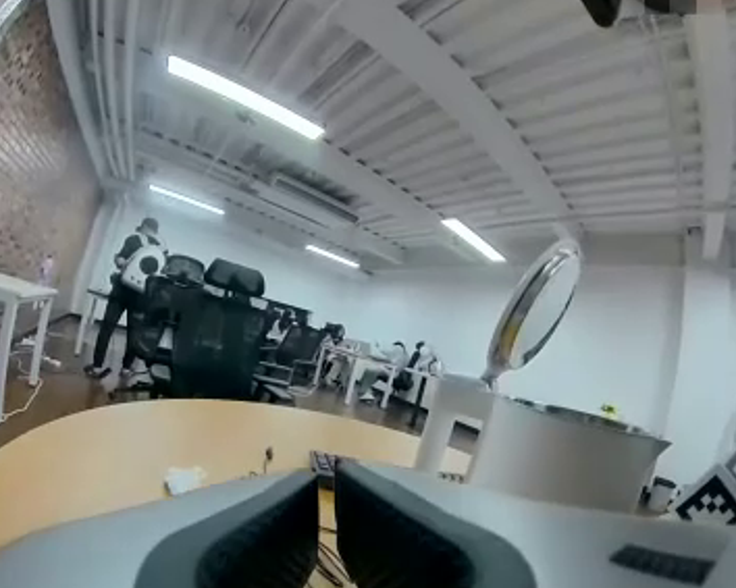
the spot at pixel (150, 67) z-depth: 79in.
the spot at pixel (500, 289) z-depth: 166in.
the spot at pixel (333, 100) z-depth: 95in.
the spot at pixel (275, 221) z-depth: 170in.
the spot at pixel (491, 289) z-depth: 170in.
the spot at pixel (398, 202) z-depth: 144in.
